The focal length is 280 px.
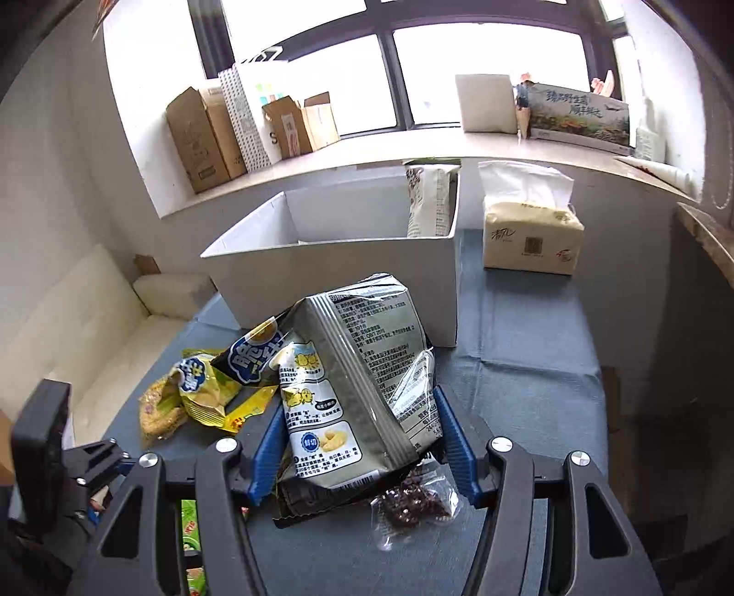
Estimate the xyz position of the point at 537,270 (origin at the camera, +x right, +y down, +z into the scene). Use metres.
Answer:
(0.234, -0.063, 0.320)

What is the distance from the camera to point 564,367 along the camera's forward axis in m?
0.216

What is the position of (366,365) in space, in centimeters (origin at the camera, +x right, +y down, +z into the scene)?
(0.2, 1.8, 10.8)

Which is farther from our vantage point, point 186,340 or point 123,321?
point 123,321

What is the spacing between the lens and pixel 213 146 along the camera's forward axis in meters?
0.701

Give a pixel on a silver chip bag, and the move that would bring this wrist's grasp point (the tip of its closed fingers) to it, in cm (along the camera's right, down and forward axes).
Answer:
(348, 380), offset (-0.6, -1.4, -2.8)

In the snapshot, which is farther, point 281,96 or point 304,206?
point 281,96

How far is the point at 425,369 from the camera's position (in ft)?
0.376

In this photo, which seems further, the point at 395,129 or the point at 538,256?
the point at 395,129

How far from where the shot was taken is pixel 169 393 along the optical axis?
0.240m

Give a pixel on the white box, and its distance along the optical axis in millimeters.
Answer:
[339,266], 243 millimeters

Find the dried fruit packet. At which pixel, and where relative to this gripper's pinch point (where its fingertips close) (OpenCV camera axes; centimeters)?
(415, 502), offset (3.5, 8.8, 3.0)

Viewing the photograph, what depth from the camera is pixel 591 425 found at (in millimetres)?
167

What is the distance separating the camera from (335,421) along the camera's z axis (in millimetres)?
94

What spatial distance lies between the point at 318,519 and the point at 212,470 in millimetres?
156

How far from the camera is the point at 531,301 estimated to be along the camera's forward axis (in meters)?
0.289

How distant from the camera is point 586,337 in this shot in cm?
23.1

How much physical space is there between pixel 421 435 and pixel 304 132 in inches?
35.67

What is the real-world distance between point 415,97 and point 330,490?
107.4 centimetres

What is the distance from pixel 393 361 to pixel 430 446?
0.123 feet

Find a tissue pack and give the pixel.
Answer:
[532, 234]
